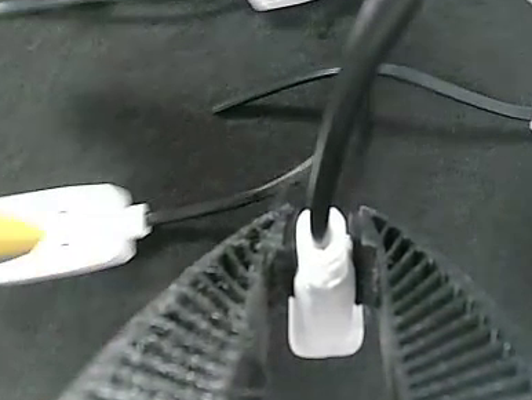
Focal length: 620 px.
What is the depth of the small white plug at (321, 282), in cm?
12.4
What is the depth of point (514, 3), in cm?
25.1
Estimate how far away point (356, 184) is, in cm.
23.5
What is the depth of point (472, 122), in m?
0.238
